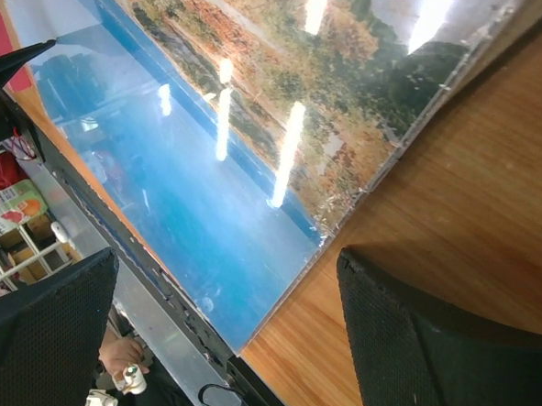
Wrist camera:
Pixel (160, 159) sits 0.228 m from the camera.
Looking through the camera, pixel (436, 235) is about 0.115 m away.
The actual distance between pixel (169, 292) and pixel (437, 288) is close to 0.342 m.
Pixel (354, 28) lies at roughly 0.093 m from the camera.
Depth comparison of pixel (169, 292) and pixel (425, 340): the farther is pixel (169, 292).
